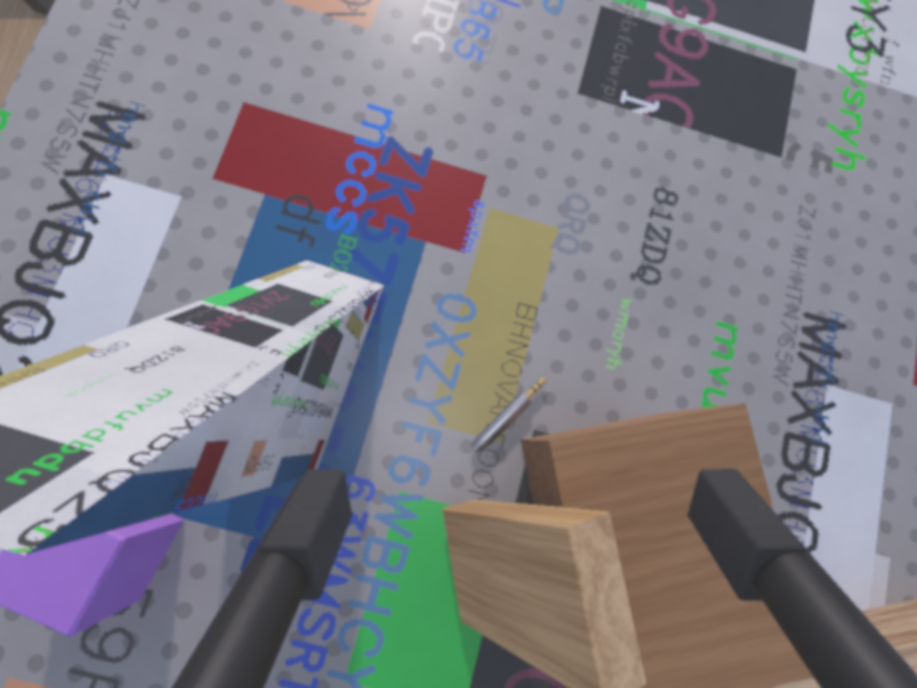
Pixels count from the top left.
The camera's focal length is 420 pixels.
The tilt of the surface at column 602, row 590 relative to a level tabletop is 26 deg.
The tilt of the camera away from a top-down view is 13 deg.
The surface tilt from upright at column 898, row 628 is 0 deg.
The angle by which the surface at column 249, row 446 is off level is 90 deg.
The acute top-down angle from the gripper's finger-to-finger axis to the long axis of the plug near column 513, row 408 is 44 deg.
